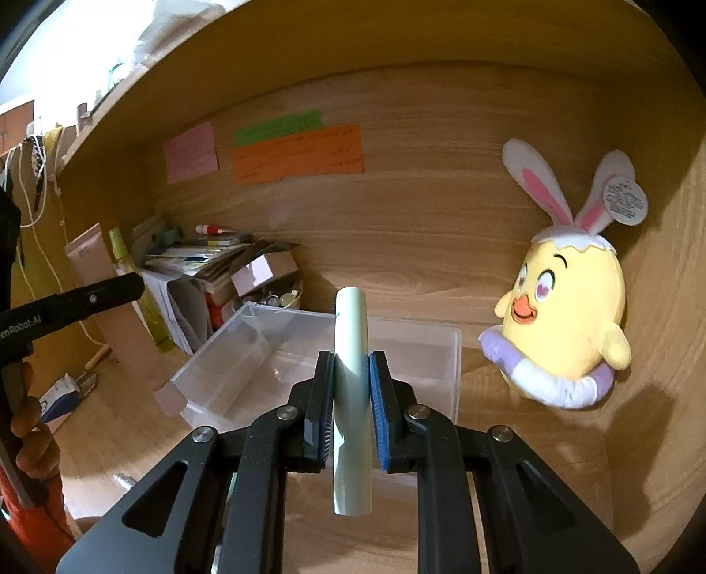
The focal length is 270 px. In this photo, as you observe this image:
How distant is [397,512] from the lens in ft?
0.555

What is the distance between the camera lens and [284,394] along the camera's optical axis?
0.294 metres

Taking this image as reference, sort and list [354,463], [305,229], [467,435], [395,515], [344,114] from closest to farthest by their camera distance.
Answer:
[467,435], [354,463], [395,515], [344,114], [305,229]

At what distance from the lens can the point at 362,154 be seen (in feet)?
0.995

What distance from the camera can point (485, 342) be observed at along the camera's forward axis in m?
0.249

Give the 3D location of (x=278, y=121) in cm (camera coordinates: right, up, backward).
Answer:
(-9.4, 23.3, -30.8)

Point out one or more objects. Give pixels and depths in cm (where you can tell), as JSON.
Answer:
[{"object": "clear plastic bin", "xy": [441, 379]}, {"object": "pale green tube", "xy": [351, 397], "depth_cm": 10.6}, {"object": "yellow plush chick", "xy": [569, 309], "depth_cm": 17.2}]

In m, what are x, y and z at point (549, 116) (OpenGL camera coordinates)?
(0.228, 0.200, -0.195)

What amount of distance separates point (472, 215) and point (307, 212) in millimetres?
221

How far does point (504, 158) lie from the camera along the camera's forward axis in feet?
0.791

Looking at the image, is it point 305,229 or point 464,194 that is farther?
point 305,229

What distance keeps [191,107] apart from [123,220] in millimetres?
287

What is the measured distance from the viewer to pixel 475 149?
0.254 m

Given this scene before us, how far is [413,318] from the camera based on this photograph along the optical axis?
1.296ft

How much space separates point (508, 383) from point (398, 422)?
0.863 feet

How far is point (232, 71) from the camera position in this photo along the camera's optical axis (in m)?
0.197

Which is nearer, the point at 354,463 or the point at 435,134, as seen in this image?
the point at 354,463

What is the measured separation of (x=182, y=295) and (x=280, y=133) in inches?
10.24
